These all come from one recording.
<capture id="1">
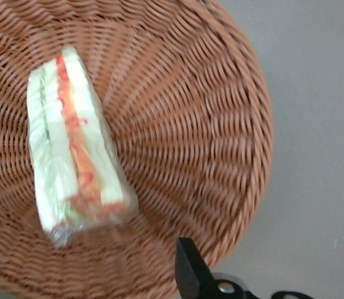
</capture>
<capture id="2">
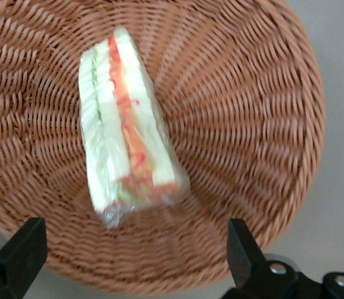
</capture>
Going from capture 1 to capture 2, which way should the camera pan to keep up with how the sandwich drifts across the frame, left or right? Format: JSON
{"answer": "right"}

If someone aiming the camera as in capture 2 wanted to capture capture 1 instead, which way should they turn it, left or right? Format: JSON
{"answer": "right"}

